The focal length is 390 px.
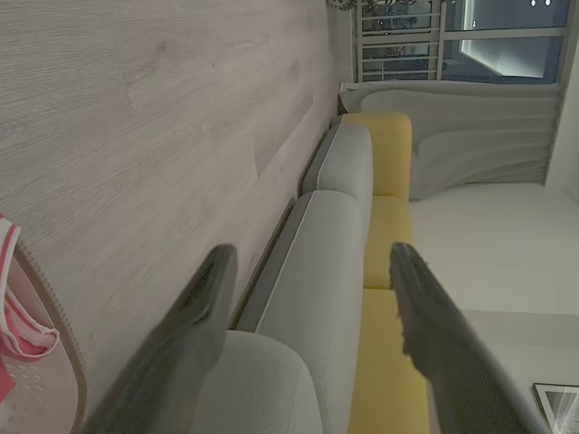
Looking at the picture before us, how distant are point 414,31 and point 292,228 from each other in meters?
2.769

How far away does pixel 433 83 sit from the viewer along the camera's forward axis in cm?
342.2

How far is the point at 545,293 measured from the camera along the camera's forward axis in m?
2.398

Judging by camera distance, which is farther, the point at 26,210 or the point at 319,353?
the point at 319,353

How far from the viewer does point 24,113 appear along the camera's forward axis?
53.9 cm

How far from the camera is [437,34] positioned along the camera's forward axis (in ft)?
11.118

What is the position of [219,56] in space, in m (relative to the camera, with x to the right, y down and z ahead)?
(-0.200, -0.462, 1.118)

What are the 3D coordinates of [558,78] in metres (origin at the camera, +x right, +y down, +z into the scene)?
(2.485, -1.285, 3.313)

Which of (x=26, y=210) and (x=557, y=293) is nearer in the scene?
(x=26, y=210)

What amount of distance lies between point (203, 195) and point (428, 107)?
9.715ft

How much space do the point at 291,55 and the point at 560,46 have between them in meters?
2.945

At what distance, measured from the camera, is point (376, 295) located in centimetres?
209.2

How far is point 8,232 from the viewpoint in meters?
0.334

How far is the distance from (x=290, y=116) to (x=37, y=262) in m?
1.488

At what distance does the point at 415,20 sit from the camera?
337.7cm

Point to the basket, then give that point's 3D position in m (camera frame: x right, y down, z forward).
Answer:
(61,355), at (-0.243, 0.148, 0.432)

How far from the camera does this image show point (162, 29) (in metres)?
0.844

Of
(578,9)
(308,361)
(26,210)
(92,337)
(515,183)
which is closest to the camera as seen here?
(26,210)
